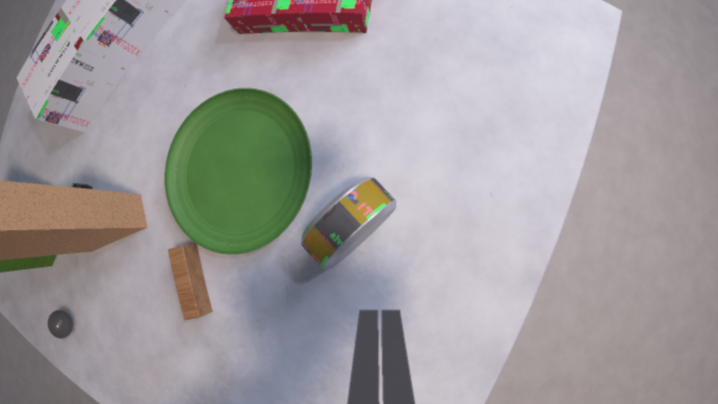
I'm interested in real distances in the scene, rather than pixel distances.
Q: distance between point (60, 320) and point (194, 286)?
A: ~24.0 cm.
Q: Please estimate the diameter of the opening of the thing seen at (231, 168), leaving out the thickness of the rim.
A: ~16.7 cm.
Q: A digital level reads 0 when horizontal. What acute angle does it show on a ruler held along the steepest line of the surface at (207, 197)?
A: ~0 deg.
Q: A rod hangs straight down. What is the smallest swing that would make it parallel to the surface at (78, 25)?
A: ~90 deg.
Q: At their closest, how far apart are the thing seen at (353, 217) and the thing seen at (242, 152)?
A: ~2.6 cm.
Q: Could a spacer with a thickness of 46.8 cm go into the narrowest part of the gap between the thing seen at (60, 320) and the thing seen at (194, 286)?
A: No.
